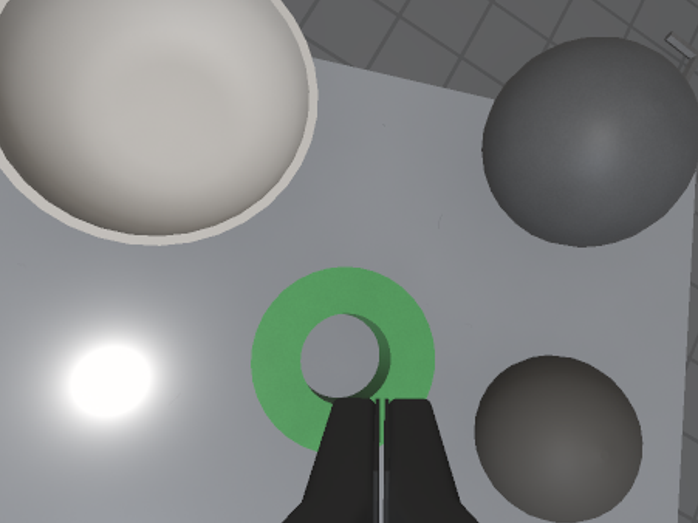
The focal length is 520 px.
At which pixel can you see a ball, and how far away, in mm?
[557,438], 157 mm

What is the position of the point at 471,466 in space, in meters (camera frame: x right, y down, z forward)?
(0.049, 0.082, 0.206)

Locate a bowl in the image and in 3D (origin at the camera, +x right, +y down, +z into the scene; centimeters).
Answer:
[144, 88], at (-7.4, -6.3, 19.8)

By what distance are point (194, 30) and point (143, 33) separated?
18mm

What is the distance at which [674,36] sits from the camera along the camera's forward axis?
0.238 metres

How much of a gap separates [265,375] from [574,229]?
115mm

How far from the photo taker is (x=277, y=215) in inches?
8.05

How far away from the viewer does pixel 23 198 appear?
19.1 cm

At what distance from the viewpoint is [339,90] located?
0.214 m

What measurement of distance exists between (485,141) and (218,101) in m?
0.100

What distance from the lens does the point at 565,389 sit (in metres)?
0.165

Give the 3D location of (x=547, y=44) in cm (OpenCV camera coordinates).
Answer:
(8.9, -9.8, 23.2)

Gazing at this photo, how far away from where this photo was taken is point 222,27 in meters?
0.199

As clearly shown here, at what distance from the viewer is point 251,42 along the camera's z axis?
19.8 cm

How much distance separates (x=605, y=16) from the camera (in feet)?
0.783

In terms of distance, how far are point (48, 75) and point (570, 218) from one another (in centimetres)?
18.3
